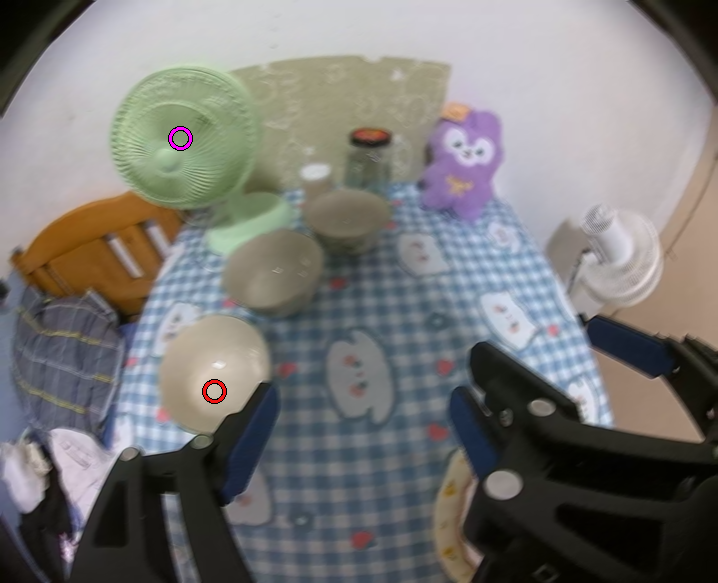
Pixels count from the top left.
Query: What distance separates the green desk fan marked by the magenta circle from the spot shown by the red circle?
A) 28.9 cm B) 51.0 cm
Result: A
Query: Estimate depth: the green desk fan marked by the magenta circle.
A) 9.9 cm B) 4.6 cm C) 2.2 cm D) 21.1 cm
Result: D
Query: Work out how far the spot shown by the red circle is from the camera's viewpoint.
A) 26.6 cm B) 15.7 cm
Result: A
